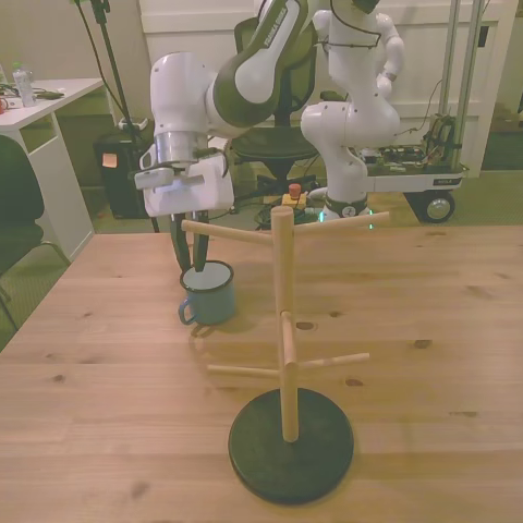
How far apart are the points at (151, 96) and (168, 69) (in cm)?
5.0
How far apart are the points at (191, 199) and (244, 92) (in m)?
0.184
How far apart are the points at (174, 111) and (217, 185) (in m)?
0.141
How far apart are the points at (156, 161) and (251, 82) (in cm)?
20.0
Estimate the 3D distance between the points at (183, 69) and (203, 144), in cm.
11.6
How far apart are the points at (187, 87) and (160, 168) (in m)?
0.138
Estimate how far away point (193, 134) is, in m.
0.676
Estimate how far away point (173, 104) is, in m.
0.663
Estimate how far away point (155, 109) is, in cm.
67.7
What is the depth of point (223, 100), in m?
0.630
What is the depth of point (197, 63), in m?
0.689
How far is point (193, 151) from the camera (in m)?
0.677
